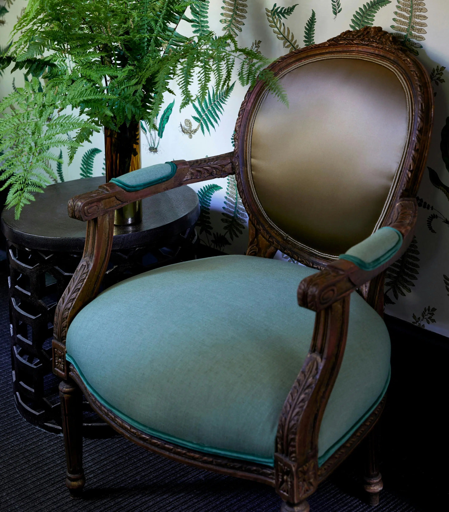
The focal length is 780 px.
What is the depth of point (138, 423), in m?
1.448
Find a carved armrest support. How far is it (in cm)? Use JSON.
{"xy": [323, 365], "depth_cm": 130.6}
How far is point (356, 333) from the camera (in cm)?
146.9
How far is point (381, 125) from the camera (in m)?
1.615
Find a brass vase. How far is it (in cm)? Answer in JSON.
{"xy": [124, 164], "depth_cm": 185.5}
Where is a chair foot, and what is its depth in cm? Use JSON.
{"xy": [72, 437], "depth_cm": 168.2}
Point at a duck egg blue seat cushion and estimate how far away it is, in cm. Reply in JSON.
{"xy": [220, 355], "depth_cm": 139.2}
